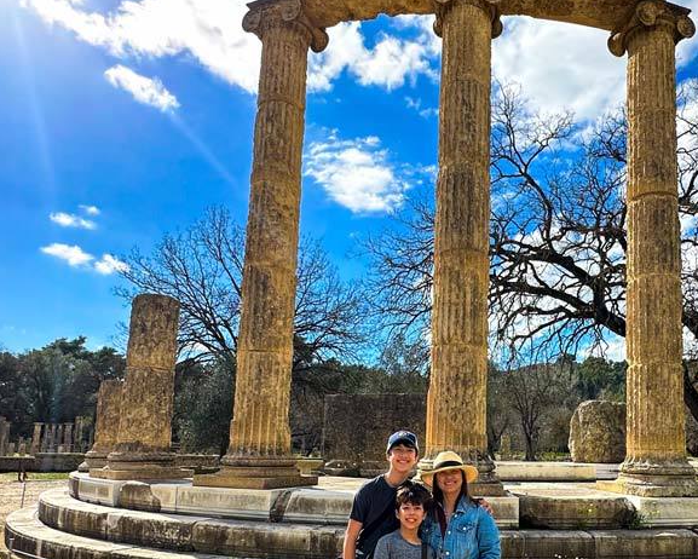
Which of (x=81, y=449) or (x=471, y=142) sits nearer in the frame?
(x=471, y=142)

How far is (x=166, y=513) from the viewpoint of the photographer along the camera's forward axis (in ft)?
24.8

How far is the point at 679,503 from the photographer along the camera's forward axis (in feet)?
19.3

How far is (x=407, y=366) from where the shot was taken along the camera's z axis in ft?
95.3

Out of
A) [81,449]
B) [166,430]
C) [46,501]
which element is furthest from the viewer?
[81,449]

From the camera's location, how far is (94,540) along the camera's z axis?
7.34 m

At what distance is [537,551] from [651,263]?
4.25 meters

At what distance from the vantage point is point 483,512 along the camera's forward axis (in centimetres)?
293

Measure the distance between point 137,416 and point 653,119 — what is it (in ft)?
31.6

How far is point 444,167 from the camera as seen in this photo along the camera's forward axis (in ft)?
26.5

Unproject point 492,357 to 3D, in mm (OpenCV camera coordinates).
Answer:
(4648, 2523, 17943)

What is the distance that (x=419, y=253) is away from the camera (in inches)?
610

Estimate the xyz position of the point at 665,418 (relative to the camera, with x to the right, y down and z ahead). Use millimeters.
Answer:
(4149, 1790, 6802)

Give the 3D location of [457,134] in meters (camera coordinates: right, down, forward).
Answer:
(1.52, -1.88, 8.06)

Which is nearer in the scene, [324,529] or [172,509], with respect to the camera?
[324,529]

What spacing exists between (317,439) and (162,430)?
882 inches

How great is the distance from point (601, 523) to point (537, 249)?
10.0m

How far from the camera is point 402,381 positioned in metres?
32.0

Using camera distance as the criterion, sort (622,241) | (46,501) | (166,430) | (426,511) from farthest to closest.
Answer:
(622,241)
(166,430)
(46,501)
(426,511)

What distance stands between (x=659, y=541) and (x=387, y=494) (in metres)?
3.97

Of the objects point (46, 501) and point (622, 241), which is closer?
point (46, 501)

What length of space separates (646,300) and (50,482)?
23773 millimetres

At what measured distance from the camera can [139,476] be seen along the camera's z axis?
10.0 m
